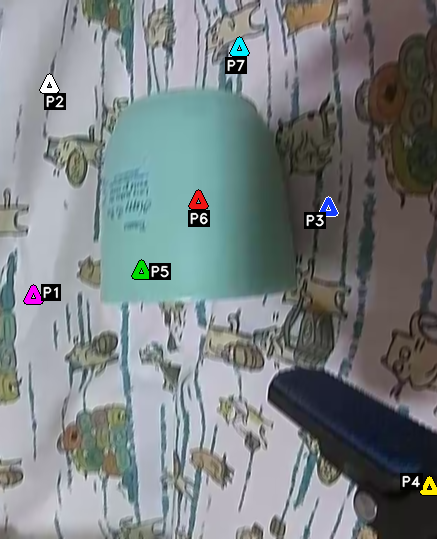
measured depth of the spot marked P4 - 6.3 cm
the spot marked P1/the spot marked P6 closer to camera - the spot marked P6
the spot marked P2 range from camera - 28.6 cm
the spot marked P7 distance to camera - 23.0 cm
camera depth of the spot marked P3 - 19.9 cm
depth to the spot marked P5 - 16.6 cm
